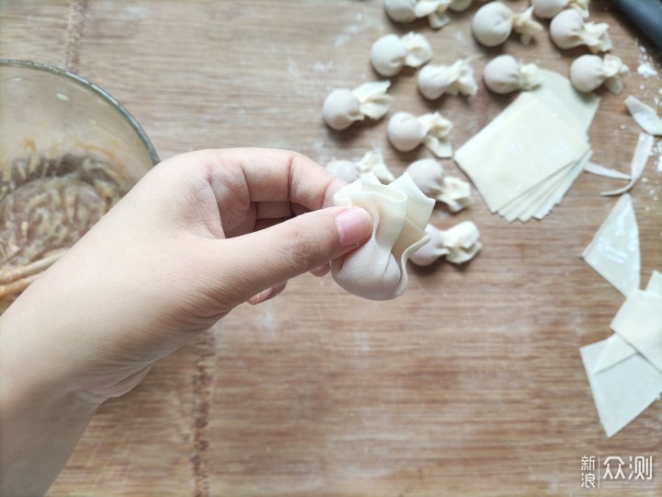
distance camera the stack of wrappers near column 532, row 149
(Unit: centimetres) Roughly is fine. I'd estimate 40 centimetres.
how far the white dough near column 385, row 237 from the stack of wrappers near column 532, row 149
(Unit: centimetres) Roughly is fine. Estimated: 16 centimetres.
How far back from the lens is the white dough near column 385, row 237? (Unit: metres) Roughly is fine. About 0.28 metres from the camera.
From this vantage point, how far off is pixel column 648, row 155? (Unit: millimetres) It's roughly 410 millimetres from the lens.
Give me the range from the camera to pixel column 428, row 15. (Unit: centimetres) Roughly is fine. Roughly 41 centimetres.
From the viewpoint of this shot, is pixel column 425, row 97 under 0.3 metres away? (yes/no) No.
